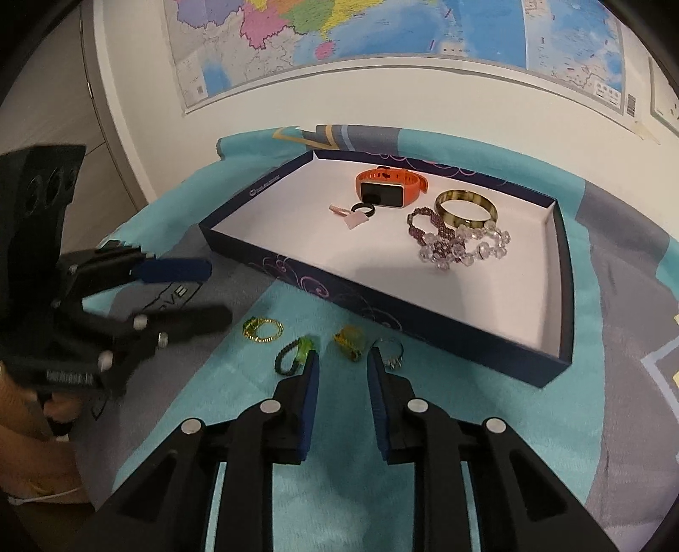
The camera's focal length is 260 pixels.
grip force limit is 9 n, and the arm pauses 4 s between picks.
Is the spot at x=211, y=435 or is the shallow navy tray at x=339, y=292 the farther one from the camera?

the shallow navy tray at x=339, y=292

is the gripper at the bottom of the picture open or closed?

it's open, with a gap between its two fingers.

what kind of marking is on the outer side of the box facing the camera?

it has thin pinkish swirly lines on a dark background.

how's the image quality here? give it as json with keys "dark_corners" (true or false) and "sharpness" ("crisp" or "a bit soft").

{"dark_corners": true, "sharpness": "a bit soft"}

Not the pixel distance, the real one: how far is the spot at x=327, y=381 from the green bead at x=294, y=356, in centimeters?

around 2.7 centimeters

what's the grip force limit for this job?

9 n

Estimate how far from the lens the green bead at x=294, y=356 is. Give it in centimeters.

around 15.0 centimeters

